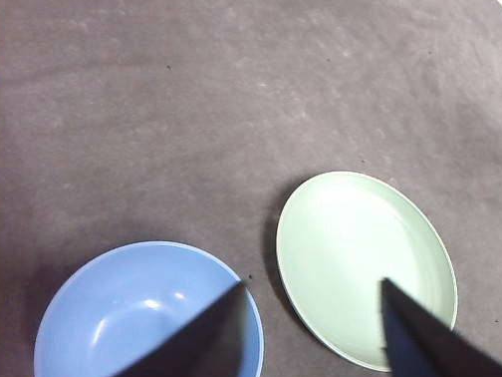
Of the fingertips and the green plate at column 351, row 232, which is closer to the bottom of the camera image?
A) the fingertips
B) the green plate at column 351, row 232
A
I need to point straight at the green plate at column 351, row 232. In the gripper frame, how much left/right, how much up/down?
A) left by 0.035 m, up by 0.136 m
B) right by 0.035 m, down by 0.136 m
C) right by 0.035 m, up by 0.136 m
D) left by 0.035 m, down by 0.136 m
B
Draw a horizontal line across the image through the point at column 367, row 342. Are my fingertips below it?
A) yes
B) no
B
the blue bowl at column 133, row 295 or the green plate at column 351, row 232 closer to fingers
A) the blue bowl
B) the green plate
A
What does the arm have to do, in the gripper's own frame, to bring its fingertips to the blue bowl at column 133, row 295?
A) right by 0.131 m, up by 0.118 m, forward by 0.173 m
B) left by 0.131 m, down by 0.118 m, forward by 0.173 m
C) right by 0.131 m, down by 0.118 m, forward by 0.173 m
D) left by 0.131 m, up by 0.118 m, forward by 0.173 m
B
